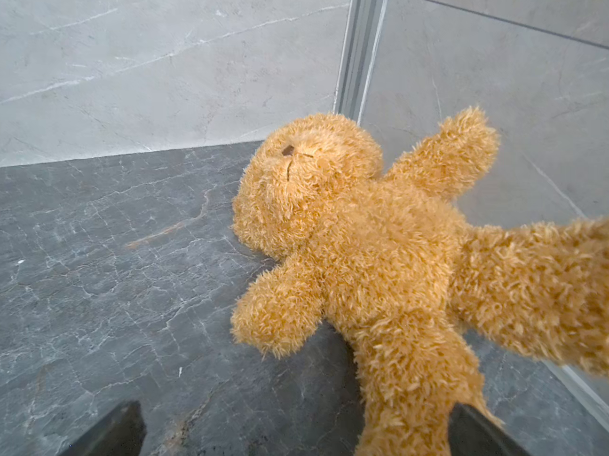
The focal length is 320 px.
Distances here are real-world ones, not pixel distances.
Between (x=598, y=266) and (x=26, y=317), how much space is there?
1.136ft

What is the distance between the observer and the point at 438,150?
0.228 m

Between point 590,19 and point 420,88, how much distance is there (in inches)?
6.79

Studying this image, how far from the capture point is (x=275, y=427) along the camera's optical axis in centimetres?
19.2

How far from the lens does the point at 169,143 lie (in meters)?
0.417

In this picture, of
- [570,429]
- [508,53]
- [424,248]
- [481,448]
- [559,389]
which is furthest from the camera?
[508,53]

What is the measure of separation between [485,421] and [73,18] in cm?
43.4

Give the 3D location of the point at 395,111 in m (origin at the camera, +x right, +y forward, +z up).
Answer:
(0.125, 0.447, 0.151)

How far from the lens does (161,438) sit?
180 millimetres

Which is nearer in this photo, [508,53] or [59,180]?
[508,53]

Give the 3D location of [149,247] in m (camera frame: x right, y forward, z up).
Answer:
(-0.143, 0.289, -0.017)

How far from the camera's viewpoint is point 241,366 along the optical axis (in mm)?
218

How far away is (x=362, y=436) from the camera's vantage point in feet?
0.504

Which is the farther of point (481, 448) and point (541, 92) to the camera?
point (541, 92)

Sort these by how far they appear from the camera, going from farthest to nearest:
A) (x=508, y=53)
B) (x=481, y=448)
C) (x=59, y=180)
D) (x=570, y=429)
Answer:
(x=59, y=180) > (x=508, y=53) > (x=570, y=429) > (x=481, y=448)

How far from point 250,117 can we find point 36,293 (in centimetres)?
30.5

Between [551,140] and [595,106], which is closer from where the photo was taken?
[595,106]

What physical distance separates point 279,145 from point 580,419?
0.284 m

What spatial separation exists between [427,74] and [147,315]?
390mm

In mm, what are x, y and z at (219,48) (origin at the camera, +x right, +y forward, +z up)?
(-100, 378, 197)

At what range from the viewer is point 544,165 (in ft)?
0.947

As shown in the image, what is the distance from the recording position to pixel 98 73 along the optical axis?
348 millimetres

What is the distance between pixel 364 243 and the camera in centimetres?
20.6
